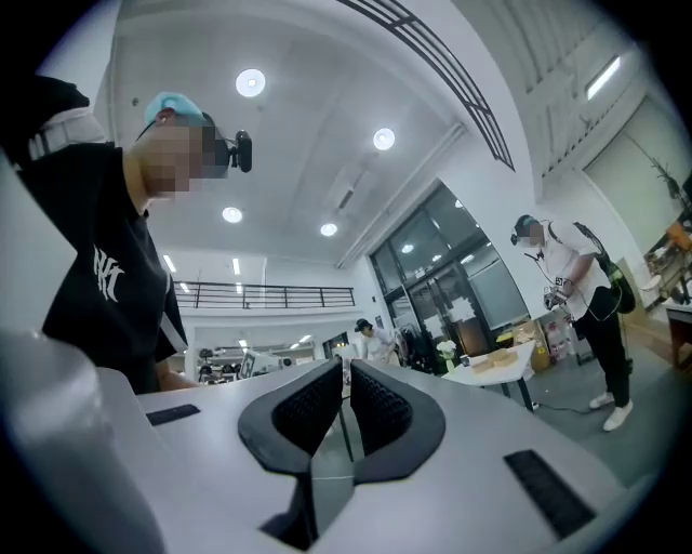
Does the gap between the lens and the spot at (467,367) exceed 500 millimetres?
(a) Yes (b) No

a

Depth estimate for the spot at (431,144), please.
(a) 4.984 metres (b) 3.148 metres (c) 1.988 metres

b

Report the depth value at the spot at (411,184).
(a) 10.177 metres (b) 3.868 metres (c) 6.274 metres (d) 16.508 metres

b

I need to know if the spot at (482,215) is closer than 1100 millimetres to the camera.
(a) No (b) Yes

a

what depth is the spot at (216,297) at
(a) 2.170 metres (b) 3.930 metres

b

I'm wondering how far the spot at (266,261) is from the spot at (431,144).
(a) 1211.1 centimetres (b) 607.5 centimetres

b

